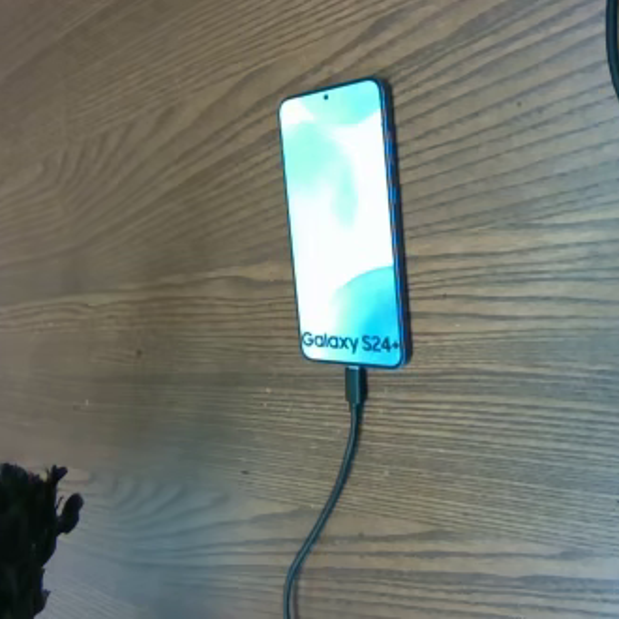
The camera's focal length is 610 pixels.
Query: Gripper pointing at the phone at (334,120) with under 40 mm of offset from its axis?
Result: yes
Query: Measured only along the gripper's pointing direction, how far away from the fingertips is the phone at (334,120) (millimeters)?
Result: 278 mm
